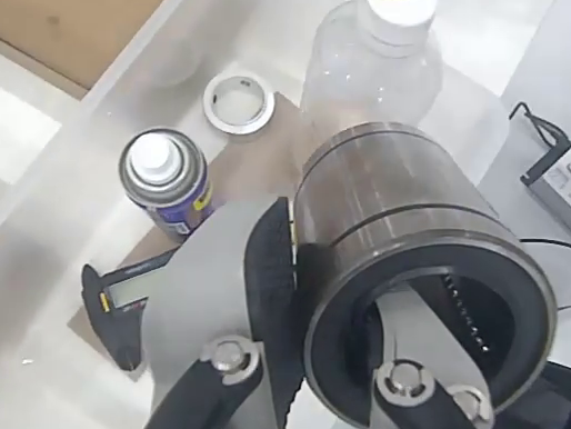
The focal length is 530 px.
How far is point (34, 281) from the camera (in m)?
0.333
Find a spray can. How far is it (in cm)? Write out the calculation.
Pixel: (163, 168)
Edge pixels: (141, 206), (199, 148)
Size in pixels = sqrt((199 - 141)^2 + (206 - 148)^2) = 82 px
Real size: about 4.1 cm
Distance = focal length * real size / size in pixels = 530 * 4.1 / 82 = 26.5 cm
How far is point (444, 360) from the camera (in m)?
0.099
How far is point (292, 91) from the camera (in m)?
0.388
